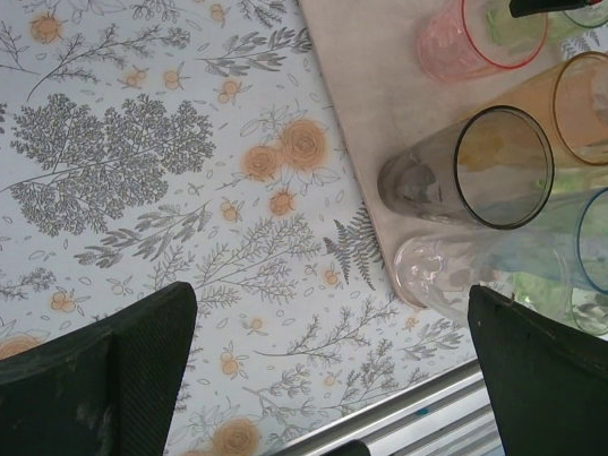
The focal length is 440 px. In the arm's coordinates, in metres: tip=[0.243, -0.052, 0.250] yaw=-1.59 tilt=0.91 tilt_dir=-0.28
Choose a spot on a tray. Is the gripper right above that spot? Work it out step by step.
Tray: at (365, 67)
Going straight down, the gripper lands at: (242, 258)
Gap right in the image: about 0.112 m
Gap up in the image: about 0.176 m
Image right, in the arm's axes = (cos(yaw), sin(yaw)) = (cos(-1.59), sin(-1.59)) = (-0.019, -1.000)
Image up, in the arm's axes = (-sin(yaw), cos(yaw)) = (1.000, -0.019)
Move = gap right * image right + gap up * image up = 0.112 * (-0.019, -1.000) + 0.176 * (1.000, -0.019) = (0.174, -0.115) m
Goal = tip + move = (0.243, -0.052) + (0.174, -0.115) = (0.417, -0.167) m
Distance to move = sqrt(0.174^2 + (-0.115)^2) = 0.209 m
Lined up (within 0.02 m)? 0.209 >= 0.02, so no
